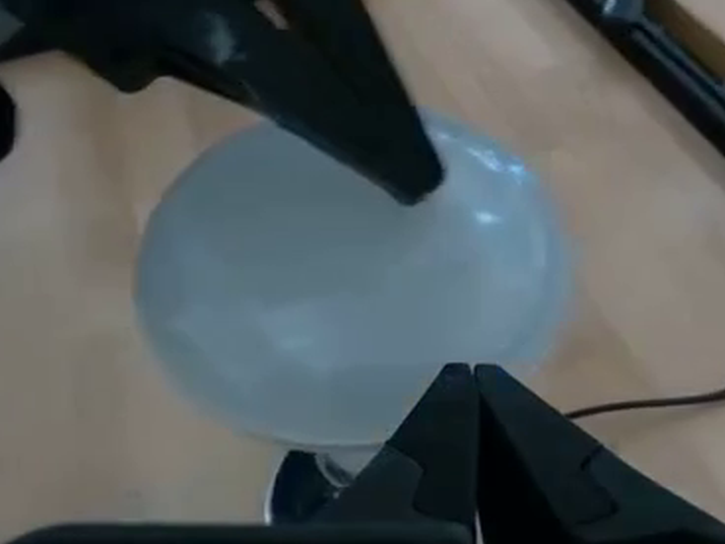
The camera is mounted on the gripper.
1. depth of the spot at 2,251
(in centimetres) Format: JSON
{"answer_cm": 37.7}
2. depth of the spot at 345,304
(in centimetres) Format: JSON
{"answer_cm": 14.0}
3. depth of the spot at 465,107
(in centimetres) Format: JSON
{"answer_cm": 41.5}
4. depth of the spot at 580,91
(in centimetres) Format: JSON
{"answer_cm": 41.4}
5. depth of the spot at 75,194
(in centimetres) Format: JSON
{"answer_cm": 40.0}
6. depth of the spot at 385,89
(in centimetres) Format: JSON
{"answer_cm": 12.2}
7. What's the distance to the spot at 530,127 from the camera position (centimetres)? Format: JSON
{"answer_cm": 39.7}
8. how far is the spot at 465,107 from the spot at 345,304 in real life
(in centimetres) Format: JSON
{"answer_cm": 30.5}
